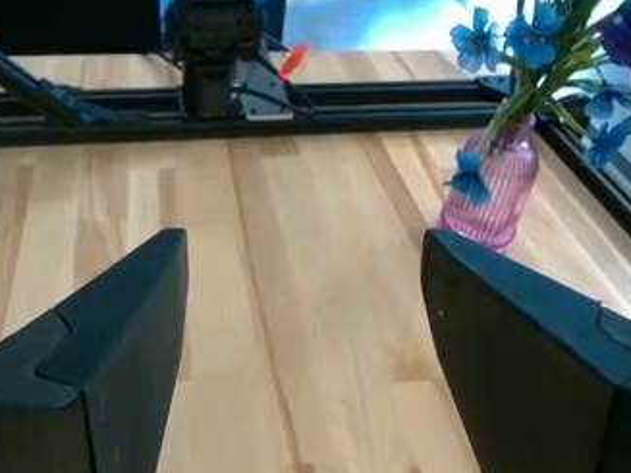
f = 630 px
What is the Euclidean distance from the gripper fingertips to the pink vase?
44.8cm, roughly.

